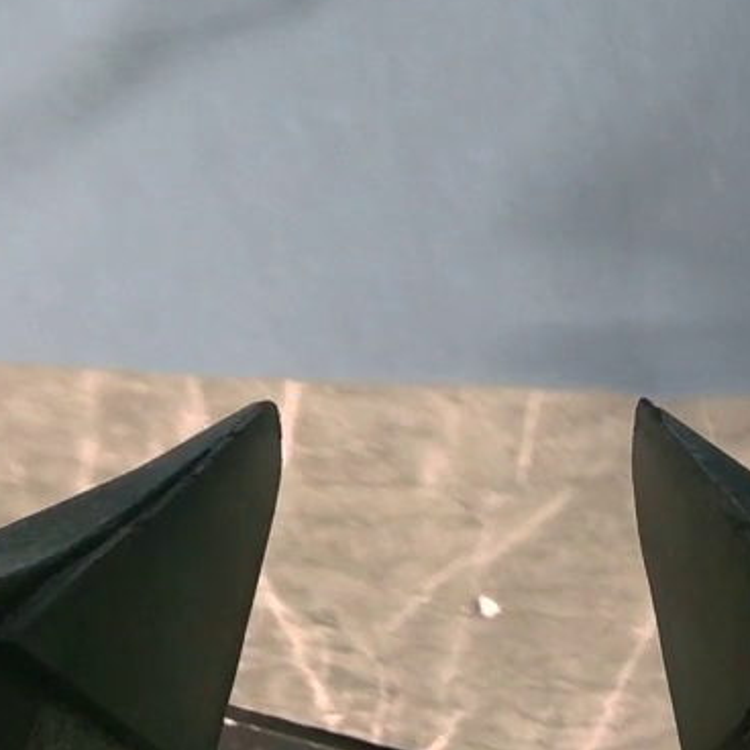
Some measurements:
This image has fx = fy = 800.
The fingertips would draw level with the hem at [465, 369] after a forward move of 5 cm.
